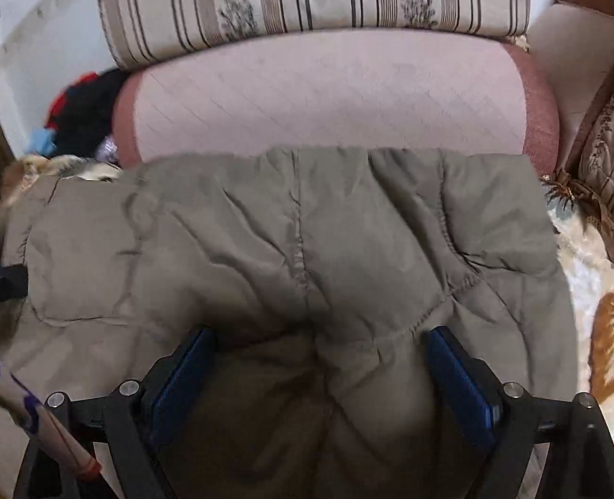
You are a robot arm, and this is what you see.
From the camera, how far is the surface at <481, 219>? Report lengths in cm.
Close to 13.4 cm.

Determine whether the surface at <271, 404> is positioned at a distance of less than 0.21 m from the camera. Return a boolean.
True

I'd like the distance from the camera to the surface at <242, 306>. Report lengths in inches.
5.3 in or so.

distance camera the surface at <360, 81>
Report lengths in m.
Somewhere near 0.336 m.

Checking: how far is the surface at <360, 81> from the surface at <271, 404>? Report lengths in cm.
Estimated: 37.5 cm.

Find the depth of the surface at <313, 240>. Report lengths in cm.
Roughly 14.3 cm from the viewpoint.

